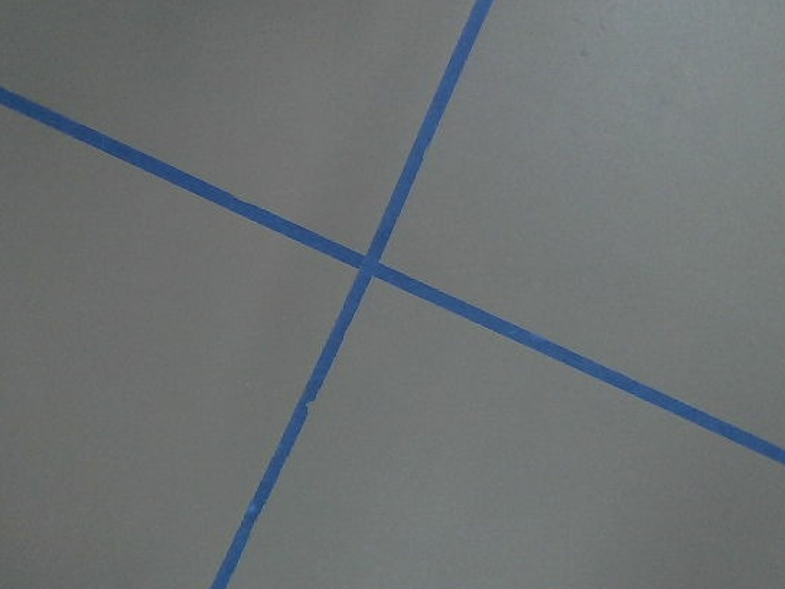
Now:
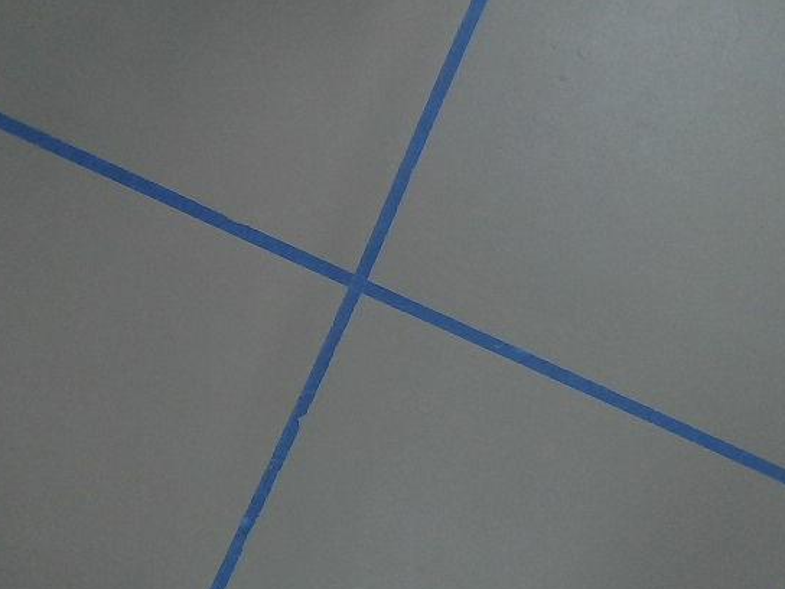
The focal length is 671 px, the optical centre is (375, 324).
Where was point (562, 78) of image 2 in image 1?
[583, 53]
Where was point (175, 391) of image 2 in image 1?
[180, 376]
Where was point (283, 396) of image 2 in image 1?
[291, 381]
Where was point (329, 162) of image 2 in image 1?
[340, 139]
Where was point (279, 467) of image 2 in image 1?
[287, 453]
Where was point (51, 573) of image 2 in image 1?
[55, 559]
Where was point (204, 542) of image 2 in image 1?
[210, 528]
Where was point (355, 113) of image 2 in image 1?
[367, 88]
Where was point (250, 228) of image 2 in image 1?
[258, 208]
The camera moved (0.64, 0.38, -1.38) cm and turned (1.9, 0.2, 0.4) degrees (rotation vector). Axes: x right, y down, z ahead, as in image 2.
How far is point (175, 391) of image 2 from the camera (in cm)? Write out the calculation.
Match in image 1: (180, 376)
Lens distortion: small
Corrected for the turn = (180, 376) rotated by (-1.9, -0.2, -0.4) degrees = (177, 400)
Disparity in y = 400 - 391 = 9 px, too small to triangulate
Depth ≈ 46.2 cm
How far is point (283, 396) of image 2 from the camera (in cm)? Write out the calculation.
Match in image 1: (291, 381)
Lens distortion: small
Corrected for the turn = (291, 381) rotated by (-1.9, -0.2, -0.4) degrees = (289, 404)
Disparity in y = 404 - 396 = 8 px, too small to triangulate
Depth ≈ 46.7 cm
